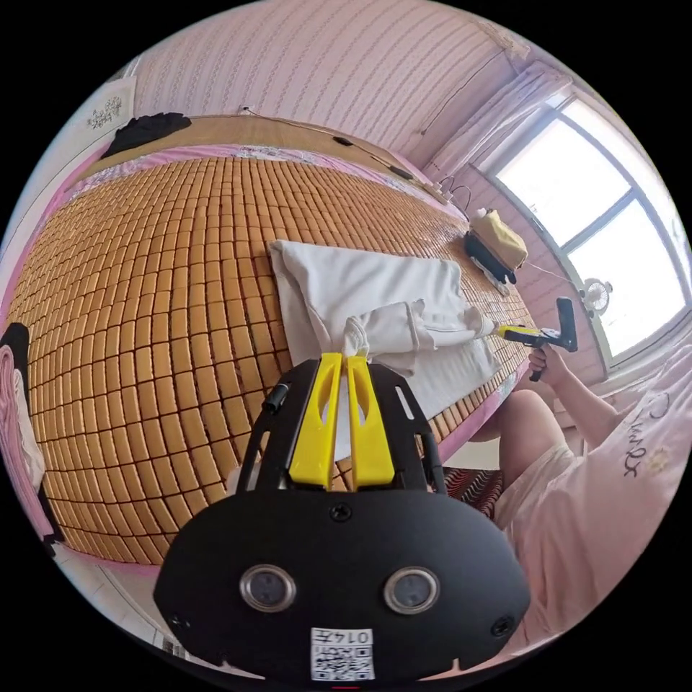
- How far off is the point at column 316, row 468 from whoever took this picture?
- 6.2 centimetres
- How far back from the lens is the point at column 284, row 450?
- 6.6 centimetres
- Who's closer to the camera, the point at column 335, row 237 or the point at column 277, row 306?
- the point at column 277, row 306
